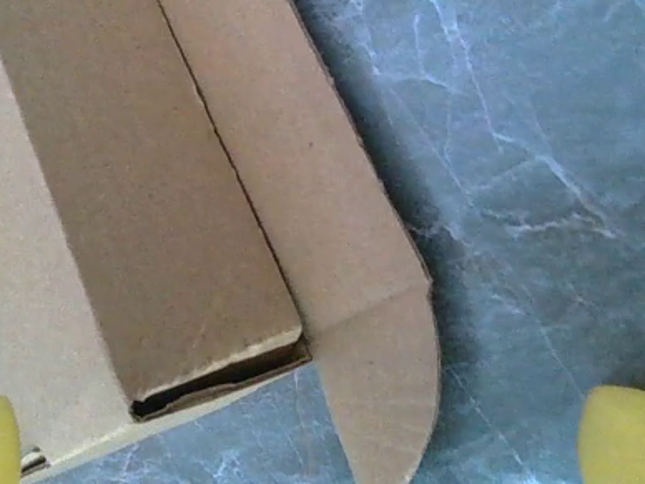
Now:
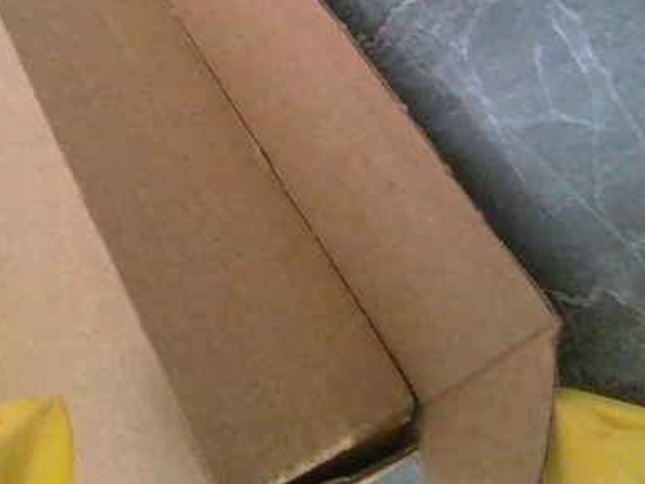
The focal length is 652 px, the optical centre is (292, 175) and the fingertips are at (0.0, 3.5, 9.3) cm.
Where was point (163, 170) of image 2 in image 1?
[102, 99]
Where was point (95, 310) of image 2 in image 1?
[29, 221]
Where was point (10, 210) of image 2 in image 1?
out of view
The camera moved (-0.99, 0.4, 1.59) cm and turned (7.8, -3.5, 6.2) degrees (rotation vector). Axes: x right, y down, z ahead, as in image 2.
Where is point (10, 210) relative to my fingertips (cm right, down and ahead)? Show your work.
Match in image 1: out of view, so can't triangulate
Estimated depth ≈ 13.4 cm
Right of the camera = (x - centre x) * depth / focal length = (10 - 292) * 13.4 / 652 = -5.8 cm
Down from the camera = (y - centre y) * depth / focal length = (210 - 175) * 13.4 / 652 = 0.7 cm
From the fingertips = (right, down, depth) - fingertips = (-5.8, 0.7, 13.4) - (0.0, 3.5, 9.3) = (-5.8, -2.8, 4.1) cm
Between the fingers? no
